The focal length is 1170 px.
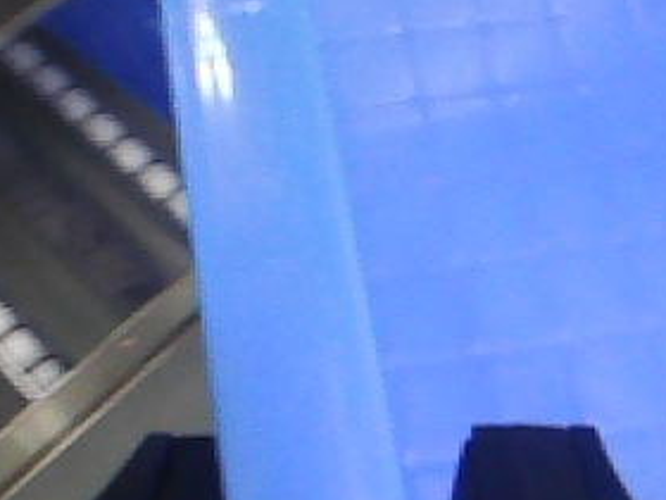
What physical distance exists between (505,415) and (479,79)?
0.087 meters

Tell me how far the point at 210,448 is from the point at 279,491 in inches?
0.45

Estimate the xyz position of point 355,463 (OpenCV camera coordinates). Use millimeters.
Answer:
(2, 20, 111)

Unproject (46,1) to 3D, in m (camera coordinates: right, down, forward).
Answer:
(-0.109, -0.094, 0.444)

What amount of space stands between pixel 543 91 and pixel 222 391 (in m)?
0.207

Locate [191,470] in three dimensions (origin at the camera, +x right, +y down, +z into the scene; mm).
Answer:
(-13, 20, 112)

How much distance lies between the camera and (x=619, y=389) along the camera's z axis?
26.9 centimetres

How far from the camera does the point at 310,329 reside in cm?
11.1

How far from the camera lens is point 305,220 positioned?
11.7cm

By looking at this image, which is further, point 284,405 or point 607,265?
point 607,265

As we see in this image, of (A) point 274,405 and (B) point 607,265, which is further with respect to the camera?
(B) point 607,265

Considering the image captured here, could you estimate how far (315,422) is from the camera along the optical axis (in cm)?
11.1

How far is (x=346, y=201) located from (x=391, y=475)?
2.9cm

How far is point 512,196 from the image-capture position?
288 mm

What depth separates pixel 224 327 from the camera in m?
0.110

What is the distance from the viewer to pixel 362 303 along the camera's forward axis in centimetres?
12.3

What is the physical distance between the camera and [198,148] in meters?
0.118

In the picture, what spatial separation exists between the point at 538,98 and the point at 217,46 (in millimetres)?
185

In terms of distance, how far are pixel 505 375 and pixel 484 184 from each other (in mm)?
50

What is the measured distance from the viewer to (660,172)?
11.48 inches

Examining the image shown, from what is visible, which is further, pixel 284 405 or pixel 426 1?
pixel 426 1
